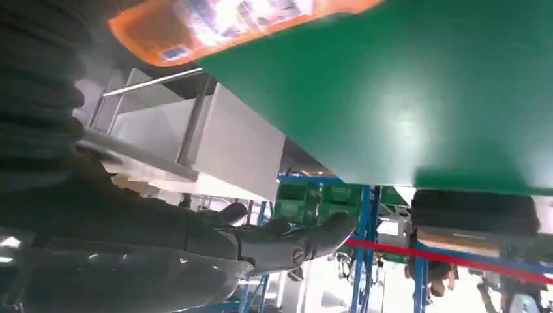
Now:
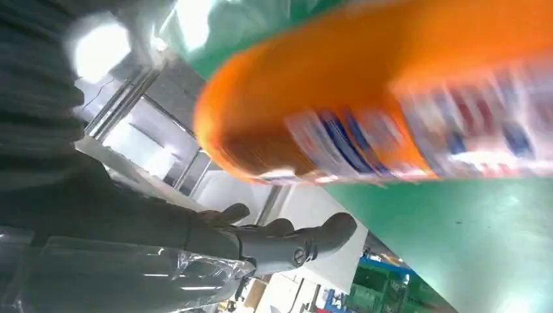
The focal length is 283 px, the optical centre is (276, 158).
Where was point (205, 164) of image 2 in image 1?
[114, 110]
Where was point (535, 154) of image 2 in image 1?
[280, 8]
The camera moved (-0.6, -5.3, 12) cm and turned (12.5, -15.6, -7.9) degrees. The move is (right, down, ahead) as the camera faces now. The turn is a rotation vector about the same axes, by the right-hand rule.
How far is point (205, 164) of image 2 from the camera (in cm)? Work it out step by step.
In image 1: (114, 110)
Lens distortion: small
Without the rotation = (114, 110) rotated by (-12.5, 15.6, 7.9) degrees = (209, 160)
Parallax in x = 209 - 205 = 4 px, too small to triangulate
Estimated depth ≈ 204.3 cm
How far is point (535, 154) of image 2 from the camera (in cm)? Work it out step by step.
In image 1: (280, 8)
Lens distortion: small
Without the rotation = (280, 8) rotated by (-12.5, 15.6, 7.9) degrees = (372, 82)
Parallax in x = 372 - 535 = -163 px
Pixels from centre = 372 - 276 = 96 px
Depth = (focal length · move right - pixels from centre · move ahead) / parallax = (283 · (-0.6) - 96 · 12) / (-163) = (-169.8 - 1152) / (-163) = -1321.8 / (-163) = 8.1 cm
